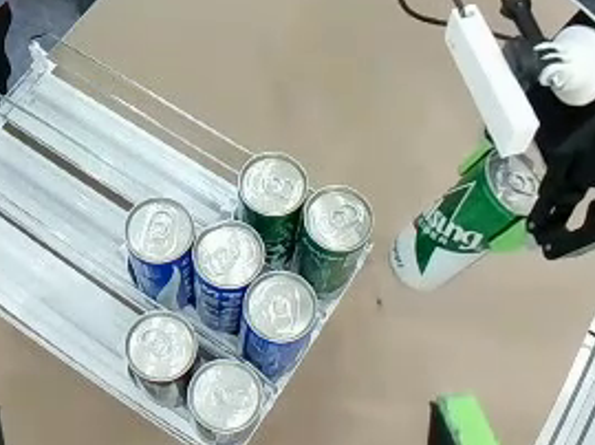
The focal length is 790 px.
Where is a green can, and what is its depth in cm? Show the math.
Pixel: (336, 234)
Edge pixels: (302, 228), (360, 255)
Span in pixels = √((360 − 302)² + (255 − 228)²) = 64 px
Physical span ≈ 4.6 cm
Depth = focal length × physical span ÷ span in pixels = 790 × 4.6 ÷ 64 = 56.8 cm
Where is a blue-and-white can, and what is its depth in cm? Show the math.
Pixel: (159, 230)
Edge pixels: (128, 254), (190, 254)
Span in pixels = 190 − 128 = 62 px
Physical span ≈ 4.4 cm
Depth = focal length × physical span ÷ span in pixels = 790 × 4.4 ÷ 62 = 56.1 cm
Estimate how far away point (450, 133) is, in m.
0.764
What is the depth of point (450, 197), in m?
0.515
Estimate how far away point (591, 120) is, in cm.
37.3
